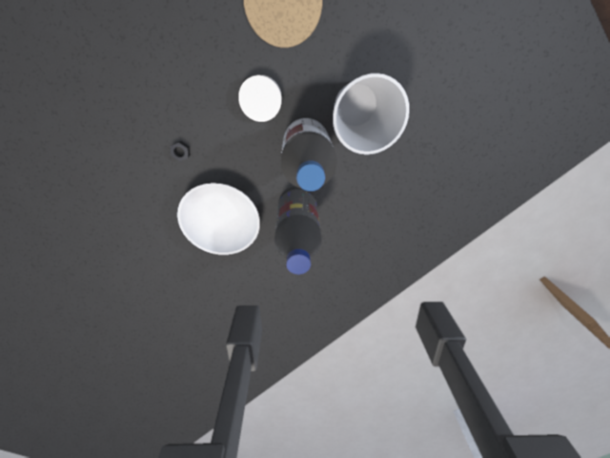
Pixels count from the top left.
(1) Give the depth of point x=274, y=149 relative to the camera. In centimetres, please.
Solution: 47.0 centimetres.
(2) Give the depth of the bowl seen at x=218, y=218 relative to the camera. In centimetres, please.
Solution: 52.5 centimetres.
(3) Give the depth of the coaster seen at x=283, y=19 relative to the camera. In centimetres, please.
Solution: 38.1 centimetres.
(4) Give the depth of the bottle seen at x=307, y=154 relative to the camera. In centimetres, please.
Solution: 32.8 centimetres.
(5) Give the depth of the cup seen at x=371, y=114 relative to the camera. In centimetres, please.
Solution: 44.3 centimetres.
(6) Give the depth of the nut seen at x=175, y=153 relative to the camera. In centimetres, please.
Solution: 46.0 centimetres.
